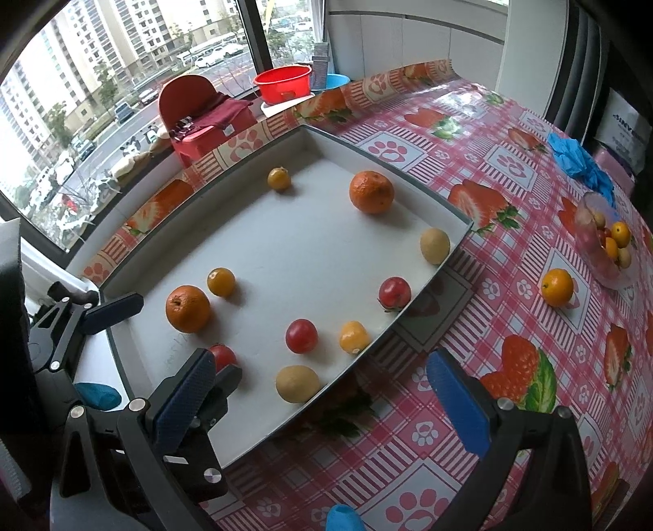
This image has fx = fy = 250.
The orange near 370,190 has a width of 0.038 m.
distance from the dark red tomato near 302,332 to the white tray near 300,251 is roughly 0.074 m
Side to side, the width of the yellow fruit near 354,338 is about 0.020 m.
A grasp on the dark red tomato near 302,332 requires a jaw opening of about 0.021 m.
